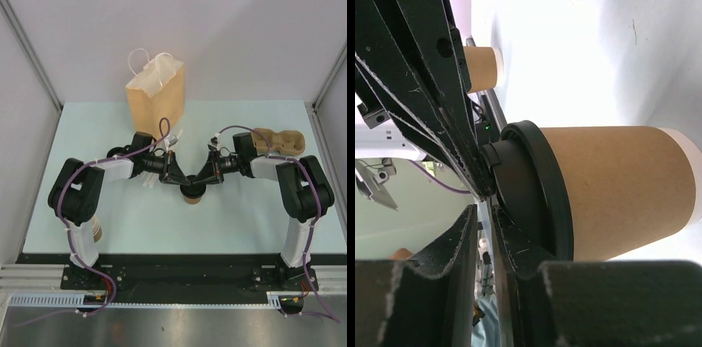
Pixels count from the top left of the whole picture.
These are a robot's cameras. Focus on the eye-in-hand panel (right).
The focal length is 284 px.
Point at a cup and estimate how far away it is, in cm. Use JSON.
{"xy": [617, 189], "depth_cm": 12.8}
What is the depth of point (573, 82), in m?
0.258
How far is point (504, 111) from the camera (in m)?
0.492
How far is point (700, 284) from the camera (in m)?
0.032
